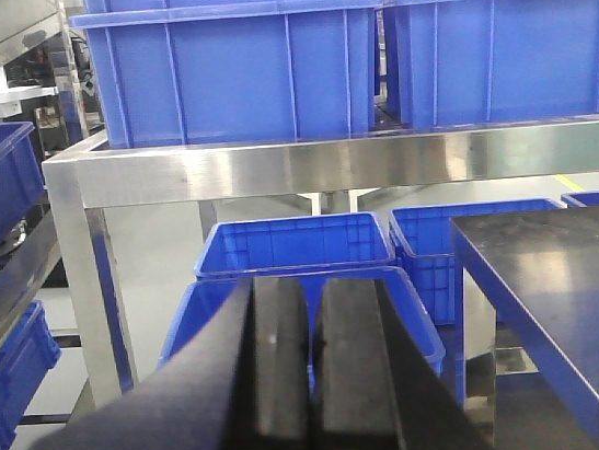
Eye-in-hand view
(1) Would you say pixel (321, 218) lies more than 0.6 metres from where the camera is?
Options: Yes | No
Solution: Yes
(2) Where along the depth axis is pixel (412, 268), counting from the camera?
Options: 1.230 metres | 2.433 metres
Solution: 1.230 metres
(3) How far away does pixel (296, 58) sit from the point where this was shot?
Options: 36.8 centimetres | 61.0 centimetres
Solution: 61.0 centimetres
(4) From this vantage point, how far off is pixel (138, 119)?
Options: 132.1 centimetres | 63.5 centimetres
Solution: 63.5 centimetres
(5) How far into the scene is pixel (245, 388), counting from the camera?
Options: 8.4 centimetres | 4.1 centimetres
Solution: 8.4 centimetres
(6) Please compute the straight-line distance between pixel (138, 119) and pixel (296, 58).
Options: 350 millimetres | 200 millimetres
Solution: 200 millimetres
